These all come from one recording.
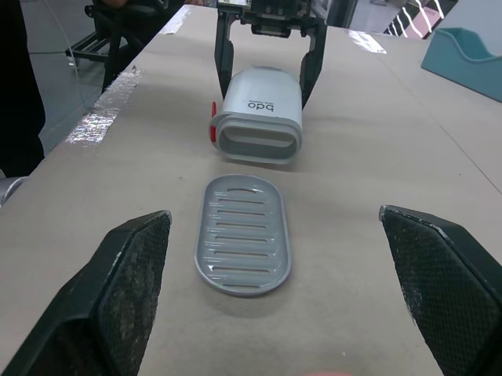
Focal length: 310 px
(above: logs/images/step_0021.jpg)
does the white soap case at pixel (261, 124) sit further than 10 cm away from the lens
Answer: yes
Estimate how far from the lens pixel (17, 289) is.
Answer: approx. 14.7 cm
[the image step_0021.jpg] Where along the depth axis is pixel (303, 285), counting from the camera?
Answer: approx. 17.1 cm
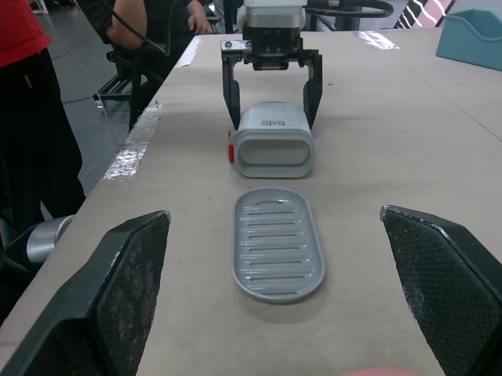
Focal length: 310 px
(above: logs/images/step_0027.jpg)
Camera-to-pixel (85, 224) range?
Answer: approx. 22.3 cm
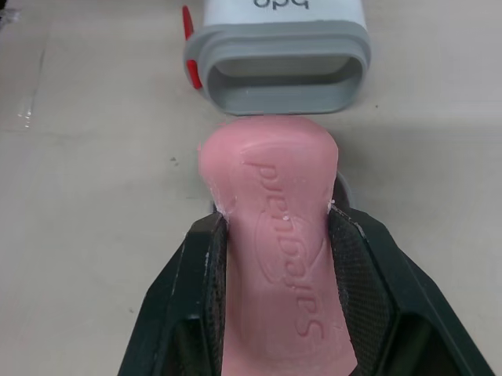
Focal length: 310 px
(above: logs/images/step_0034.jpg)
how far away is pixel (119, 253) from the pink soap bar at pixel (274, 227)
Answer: approx. 7.0 cm
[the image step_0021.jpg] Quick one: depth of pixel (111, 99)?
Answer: approx. 30.5 cm
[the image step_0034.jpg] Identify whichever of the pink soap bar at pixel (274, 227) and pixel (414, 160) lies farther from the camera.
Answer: pixel (414, 160)
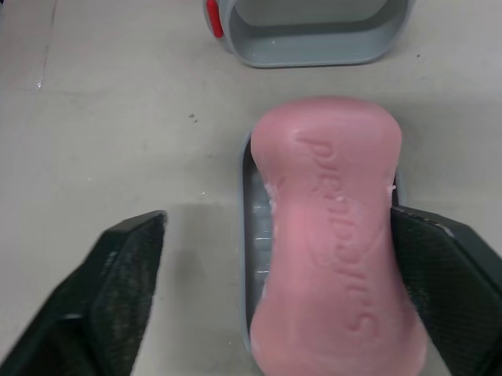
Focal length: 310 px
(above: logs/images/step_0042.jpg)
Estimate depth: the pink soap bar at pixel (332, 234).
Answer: approx. 7.9 cm
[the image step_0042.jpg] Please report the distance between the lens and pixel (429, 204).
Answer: approx. 10.6 cm
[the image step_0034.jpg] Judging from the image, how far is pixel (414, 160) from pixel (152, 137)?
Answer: approx. 11.6 cm
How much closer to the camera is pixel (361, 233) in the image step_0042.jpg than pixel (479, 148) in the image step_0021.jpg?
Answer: 25.8 cm
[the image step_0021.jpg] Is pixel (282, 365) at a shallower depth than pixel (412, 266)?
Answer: no
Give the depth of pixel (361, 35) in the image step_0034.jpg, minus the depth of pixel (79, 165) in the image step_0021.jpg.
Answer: -11.9 cm
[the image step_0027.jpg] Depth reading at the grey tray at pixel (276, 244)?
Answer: approx. 19.7 cm
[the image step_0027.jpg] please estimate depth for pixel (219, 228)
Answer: approx. 21.5 cm
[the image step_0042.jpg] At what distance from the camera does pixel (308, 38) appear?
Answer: approx. 12.6 cm
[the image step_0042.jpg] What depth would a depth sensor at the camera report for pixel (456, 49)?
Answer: approx. 12.2 cm
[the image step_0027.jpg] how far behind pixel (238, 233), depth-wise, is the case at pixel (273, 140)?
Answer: approx. 3.5 cm
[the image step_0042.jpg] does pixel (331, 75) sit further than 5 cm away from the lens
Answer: yes
